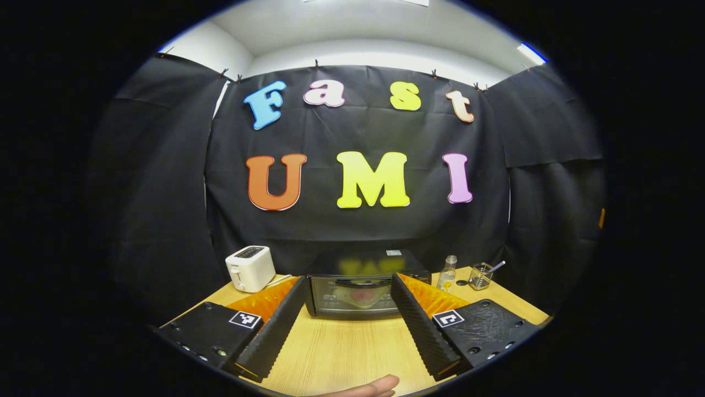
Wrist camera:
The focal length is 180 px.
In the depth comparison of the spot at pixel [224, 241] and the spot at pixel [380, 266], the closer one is the spot at pixel [380, 266].
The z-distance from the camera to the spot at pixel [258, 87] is 30.9 inches.
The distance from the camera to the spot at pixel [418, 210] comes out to 32.5 inches.
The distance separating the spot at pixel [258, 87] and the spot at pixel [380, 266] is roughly 50.3 inches.
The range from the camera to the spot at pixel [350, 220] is 33.0 inches.
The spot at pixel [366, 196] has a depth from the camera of 33.1 inches.
